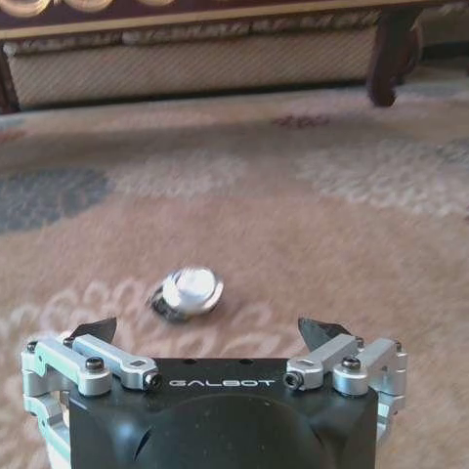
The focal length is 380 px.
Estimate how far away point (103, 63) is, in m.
1.703
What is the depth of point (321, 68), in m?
1.695
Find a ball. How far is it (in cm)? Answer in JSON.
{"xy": [189, 291], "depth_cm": 42.4}
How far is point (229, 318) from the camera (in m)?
0.437
